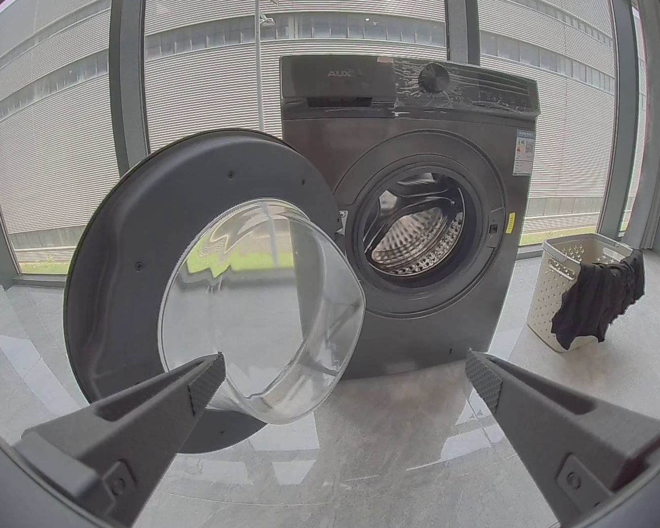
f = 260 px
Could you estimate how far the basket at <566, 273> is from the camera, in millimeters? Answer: 644 mm
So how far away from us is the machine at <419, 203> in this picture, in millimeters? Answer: 573 mm
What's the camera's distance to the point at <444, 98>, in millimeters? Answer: 408 mm
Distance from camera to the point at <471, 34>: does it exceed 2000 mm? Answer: No
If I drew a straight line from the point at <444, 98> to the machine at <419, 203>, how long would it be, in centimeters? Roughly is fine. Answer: 24 cm
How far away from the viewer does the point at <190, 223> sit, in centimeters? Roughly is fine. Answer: 23 cm
